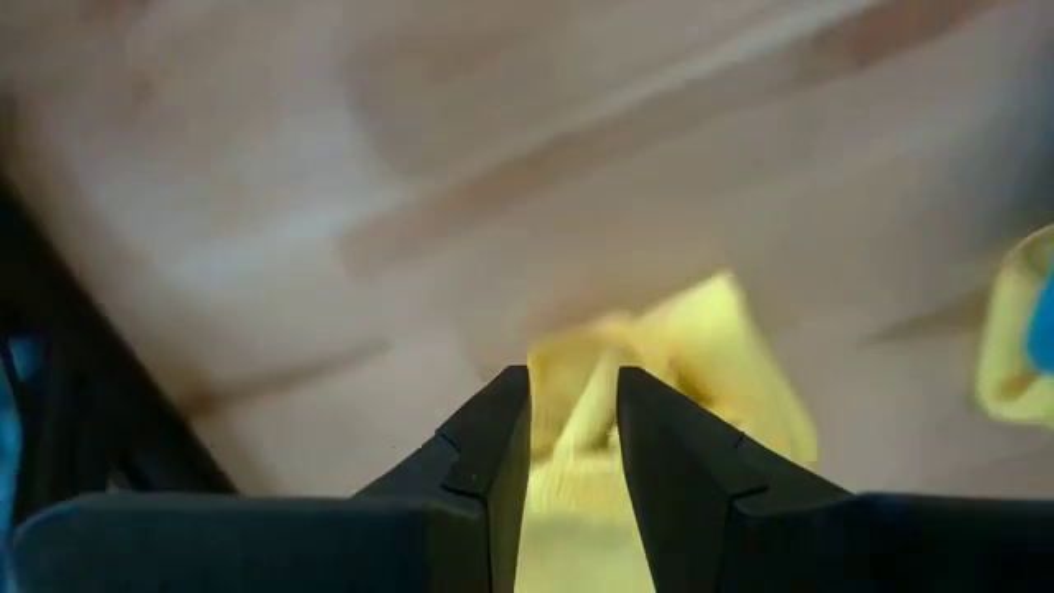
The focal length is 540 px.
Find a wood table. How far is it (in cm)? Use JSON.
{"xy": [330, 149], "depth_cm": 15.0}
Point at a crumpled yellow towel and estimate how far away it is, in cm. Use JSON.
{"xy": [692, 371], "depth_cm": 16.4}
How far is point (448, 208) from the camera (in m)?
0.156
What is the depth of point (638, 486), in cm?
9.0
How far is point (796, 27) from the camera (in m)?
0.138
